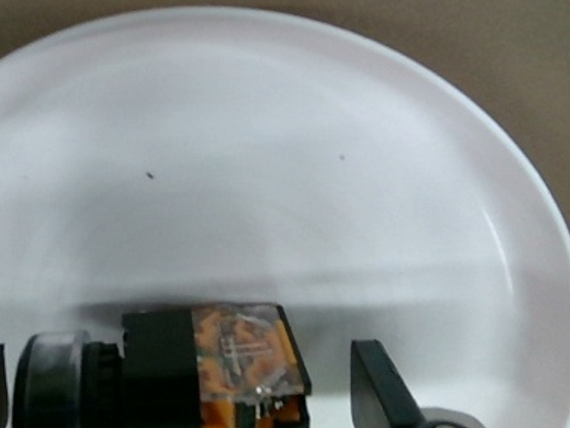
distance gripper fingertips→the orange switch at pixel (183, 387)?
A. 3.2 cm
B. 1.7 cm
A
